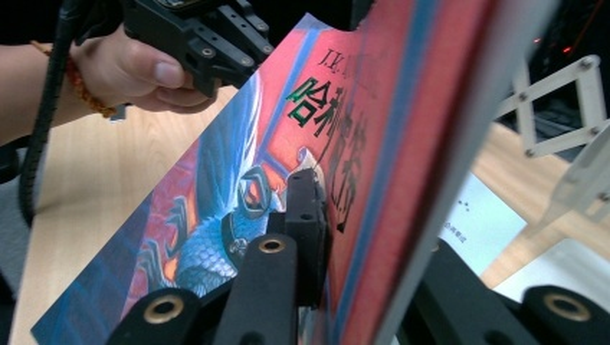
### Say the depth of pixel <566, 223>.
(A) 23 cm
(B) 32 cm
(B) 32 cm

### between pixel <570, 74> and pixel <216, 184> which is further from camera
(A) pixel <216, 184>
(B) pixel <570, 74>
(B) pixel <570, 74>

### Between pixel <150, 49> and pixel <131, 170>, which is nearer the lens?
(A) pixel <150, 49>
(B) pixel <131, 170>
(A) pixel <150, 49>

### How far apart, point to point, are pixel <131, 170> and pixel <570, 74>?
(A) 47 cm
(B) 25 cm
(A) 47 cm

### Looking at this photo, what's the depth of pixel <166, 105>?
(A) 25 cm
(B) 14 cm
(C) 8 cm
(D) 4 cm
(A) 25 cm

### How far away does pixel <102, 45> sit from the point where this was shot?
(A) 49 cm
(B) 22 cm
(B) 22 cm

